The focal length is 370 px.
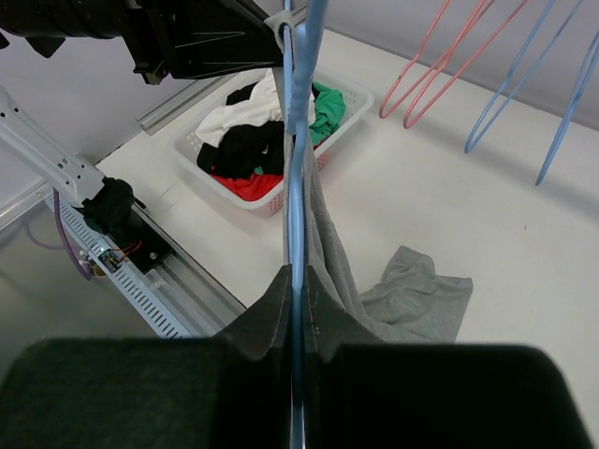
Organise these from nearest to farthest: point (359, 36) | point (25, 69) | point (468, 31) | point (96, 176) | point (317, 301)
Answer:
point (317, 301)
point (96, 176)
point (25, 69)
point (468, 31)
point (359, 36)

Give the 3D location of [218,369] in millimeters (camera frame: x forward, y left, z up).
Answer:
(33, 7, -13)

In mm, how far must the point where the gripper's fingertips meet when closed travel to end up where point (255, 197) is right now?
501

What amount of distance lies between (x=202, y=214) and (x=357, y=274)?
12.95 inches

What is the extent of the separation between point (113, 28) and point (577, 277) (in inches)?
26.90

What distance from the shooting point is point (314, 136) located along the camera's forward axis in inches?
27.04

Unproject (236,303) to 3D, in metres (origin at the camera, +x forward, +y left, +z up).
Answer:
(0.616, 0.108, -0.125)

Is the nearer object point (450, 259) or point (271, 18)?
point (271, 18)

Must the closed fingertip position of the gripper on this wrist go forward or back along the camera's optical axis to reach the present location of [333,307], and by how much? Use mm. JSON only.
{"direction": "back", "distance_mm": 52}

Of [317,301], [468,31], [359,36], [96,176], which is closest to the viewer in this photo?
[317,301]

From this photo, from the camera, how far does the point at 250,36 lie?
0.240 meters

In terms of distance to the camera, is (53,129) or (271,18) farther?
(53,129)

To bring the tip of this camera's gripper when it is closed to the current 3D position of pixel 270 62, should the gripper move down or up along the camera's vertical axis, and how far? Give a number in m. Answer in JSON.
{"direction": "up", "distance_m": 0.134}

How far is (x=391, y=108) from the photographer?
2.664 ft

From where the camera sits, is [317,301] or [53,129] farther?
[53,129]

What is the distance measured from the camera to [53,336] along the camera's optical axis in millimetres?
624

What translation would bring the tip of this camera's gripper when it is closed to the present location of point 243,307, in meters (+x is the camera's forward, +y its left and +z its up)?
(0.462, 0.094, -0.113)

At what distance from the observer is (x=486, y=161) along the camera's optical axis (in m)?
0.709

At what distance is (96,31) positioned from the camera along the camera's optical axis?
244 mm

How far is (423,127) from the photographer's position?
0.776 metres

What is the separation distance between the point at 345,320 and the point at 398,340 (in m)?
0.498

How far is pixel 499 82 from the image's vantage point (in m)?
0.810

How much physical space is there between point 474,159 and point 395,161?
5.96 inches

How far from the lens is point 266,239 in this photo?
2.222 ft

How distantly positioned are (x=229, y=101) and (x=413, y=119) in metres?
0.393

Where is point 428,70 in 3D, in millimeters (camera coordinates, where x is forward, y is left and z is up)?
(868, -306, 380)

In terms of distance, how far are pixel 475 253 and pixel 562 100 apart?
0.418m
